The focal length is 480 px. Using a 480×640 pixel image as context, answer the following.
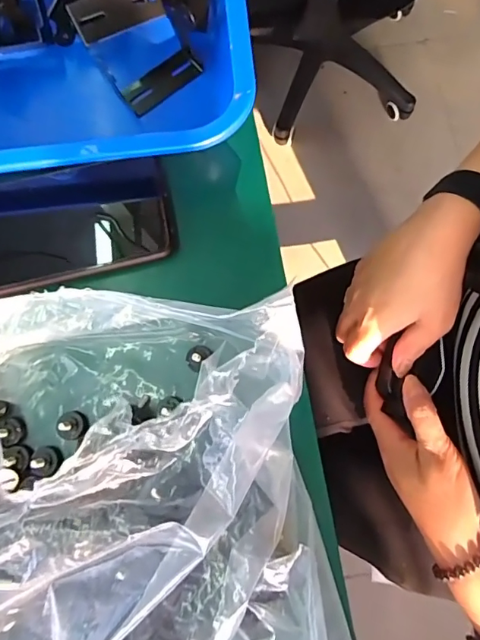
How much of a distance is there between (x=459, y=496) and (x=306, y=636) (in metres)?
0.142

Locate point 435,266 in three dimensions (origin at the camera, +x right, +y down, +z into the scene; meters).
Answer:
(0.137, -0.038, 0.319)

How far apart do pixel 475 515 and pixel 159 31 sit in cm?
41.3

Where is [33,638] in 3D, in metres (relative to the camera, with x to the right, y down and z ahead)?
(-0.106, 0.165, 0.282)

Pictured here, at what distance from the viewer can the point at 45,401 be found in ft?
1.023

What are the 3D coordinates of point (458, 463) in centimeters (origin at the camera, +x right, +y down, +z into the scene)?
(15.5, 10.0, 33.4)

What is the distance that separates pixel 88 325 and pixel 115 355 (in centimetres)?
2.5

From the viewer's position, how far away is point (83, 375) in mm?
313

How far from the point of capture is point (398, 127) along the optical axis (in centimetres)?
114.9

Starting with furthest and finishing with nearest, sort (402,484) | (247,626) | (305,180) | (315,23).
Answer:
1. (305,180)
2. (315,23)
3. (402,484)
4. (247,626)

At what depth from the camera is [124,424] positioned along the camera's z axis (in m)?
0.203

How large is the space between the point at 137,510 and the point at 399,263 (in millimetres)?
221

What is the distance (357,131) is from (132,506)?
1140mm

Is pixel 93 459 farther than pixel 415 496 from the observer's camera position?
No

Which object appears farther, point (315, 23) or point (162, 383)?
point (315, 23)

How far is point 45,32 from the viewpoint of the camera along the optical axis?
34.1cm

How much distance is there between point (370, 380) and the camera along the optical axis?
0.405 metres

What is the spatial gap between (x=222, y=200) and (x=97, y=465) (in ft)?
0.665

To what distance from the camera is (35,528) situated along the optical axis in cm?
20.7

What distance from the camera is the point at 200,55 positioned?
1.124 feet

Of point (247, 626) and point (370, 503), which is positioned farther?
point (370, 503)

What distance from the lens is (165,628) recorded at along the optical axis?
241 millimetres

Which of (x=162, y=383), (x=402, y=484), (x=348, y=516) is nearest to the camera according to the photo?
(x=162, y=383)
